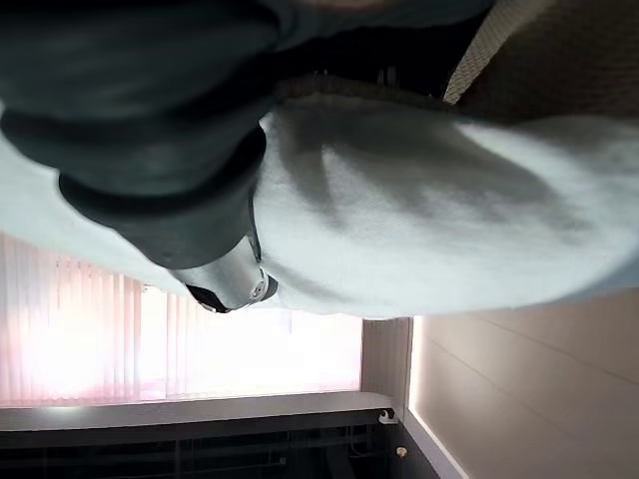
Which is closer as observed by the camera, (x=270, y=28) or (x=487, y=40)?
(x=270, y=28)

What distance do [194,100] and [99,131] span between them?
0.065ft

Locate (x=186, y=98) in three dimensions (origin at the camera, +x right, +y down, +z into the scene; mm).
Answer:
(-23, -30, 61)

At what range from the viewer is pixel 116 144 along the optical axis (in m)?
0.065

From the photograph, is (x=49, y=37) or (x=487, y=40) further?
(x=487, y=40)

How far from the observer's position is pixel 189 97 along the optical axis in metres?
0.061

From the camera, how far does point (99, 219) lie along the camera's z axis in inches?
3.46

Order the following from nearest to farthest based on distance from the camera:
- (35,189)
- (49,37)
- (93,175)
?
(49,37) < (93,175) < (35,189)

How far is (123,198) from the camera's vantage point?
0.082 metres

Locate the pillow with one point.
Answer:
(418, 220)

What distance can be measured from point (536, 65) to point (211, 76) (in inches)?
6.29

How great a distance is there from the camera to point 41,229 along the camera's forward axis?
0.154m

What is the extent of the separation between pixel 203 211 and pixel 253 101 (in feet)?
0.112

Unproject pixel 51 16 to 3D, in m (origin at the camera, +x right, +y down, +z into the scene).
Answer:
(-0.039, -0.036, 0.048)

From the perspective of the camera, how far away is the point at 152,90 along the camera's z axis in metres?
0.057

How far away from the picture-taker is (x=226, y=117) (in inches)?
2.67

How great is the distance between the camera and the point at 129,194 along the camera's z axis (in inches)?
3.17

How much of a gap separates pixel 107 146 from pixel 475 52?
0.168 m
